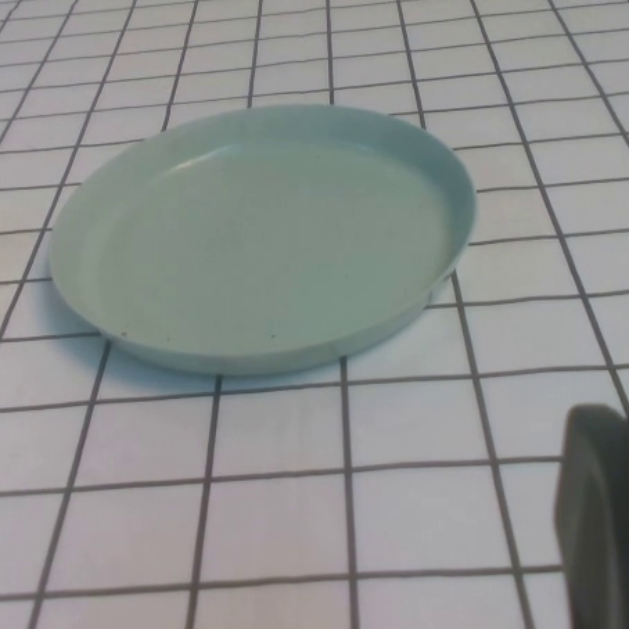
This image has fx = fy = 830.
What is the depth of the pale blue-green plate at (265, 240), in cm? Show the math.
Physical size ≈ 18.1 cm
Opposite edges: (52, 266), (474, 214)
Size in the image = √((474 − 52)² + (266 − 214)²) = 425 px
Depth = focal length × physical size / size in the image = 830 × 18.1 / 425 = 35.3 cm
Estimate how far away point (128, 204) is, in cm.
40.9
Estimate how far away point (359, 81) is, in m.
0.50
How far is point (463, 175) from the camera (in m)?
0.38
